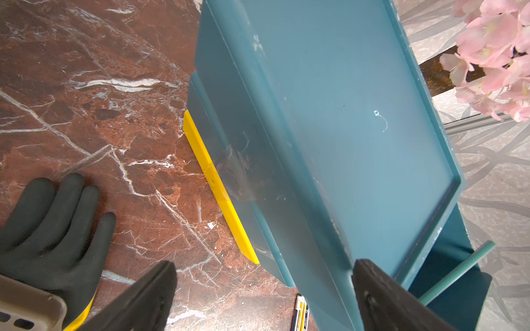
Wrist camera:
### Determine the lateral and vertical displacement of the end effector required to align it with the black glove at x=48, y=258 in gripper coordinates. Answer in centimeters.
left by 21.8; down by 7.6

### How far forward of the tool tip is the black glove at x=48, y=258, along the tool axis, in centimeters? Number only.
6.5

